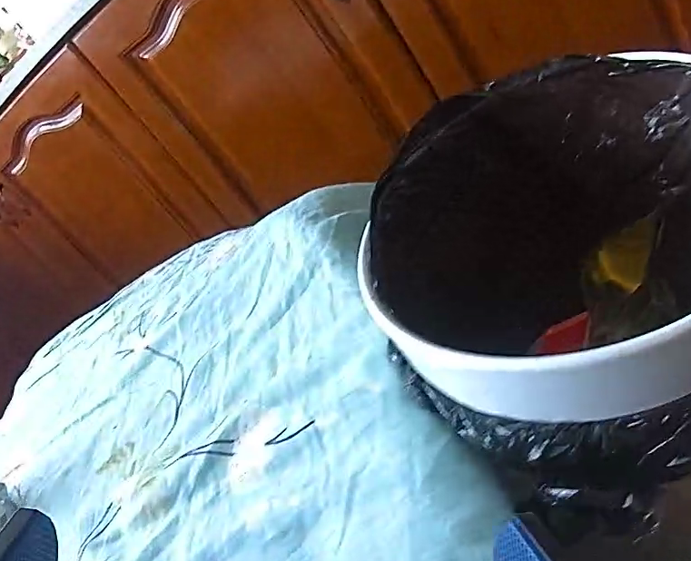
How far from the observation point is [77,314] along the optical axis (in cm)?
133.1

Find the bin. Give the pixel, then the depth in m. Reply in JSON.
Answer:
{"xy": [577, 382], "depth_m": 0.151}

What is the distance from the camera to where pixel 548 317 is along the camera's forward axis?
32.7cm

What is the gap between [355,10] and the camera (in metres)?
0.728

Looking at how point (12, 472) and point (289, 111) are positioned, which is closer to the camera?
point (12, 472)

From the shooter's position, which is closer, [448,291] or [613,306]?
[613,306]

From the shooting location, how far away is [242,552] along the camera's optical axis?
0.641 ft

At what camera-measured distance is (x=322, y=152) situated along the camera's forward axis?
0.904 meters

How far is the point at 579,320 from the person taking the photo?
273 millimetres

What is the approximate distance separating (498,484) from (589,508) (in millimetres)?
33

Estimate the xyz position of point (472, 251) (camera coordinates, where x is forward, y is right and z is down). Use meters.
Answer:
(0.296, 0.068, -0.016)

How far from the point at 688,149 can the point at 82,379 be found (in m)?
0.455

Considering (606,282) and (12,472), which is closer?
(606,282)

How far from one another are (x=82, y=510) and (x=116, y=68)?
0.788m

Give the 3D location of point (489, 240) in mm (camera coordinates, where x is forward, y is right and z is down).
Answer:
(303, 80, -23)

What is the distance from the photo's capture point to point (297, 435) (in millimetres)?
229

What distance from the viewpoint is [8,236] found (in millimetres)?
1177

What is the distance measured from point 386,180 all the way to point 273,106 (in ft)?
2.090
